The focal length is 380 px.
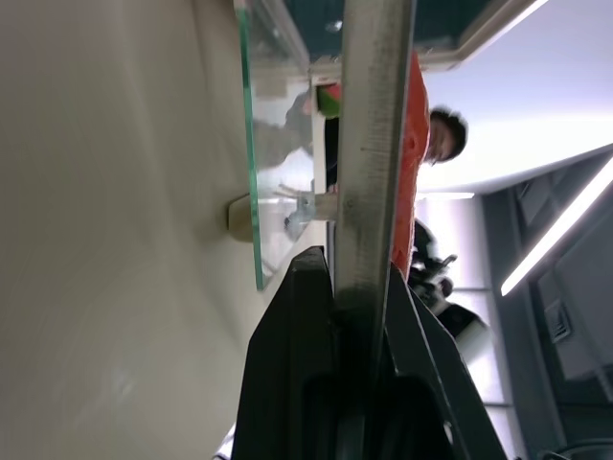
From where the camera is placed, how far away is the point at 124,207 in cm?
14.0

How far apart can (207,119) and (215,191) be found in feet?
0.12

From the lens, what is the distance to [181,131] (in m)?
0.17

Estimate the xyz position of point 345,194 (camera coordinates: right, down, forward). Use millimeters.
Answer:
(6, -6, 60)

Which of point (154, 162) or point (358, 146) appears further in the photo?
point (154, 162)

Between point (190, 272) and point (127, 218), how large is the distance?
0.157 ft

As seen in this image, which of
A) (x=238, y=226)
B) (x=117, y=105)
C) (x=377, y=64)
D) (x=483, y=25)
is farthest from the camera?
(x=483, y=25)

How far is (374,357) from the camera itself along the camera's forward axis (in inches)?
2.40

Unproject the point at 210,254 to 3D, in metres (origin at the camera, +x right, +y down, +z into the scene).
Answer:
(-0.050, 0.012, 0.197)

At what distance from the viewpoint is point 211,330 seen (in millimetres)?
200

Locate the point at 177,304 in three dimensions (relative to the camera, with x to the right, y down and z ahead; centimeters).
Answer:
(-5.9, 3.3, 17.2)

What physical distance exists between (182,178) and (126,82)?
4.7 cm

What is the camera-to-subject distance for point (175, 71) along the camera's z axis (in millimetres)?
166

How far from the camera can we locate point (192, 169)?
180 millimetres

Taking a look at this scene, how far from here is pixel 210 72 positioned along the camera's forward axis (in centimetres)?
19.3

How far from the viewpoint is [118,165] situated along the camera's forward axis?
0.448ft

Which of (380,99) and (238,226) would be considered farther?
(238,226)

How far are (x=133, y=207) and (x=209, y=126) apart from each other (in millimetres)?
68

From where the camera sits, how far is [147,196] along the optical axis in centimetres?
15.1

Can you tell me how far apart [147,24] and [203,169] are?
0.07 m

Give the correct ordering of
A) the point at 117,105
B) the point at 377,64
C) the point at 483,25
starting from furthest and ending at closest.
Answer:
the point at 483,25, the point at 117,105, the point at 377,64

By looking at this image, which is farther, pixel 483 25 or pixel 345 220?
pixel 483 25

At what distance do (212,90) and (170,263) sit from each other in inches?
3.61
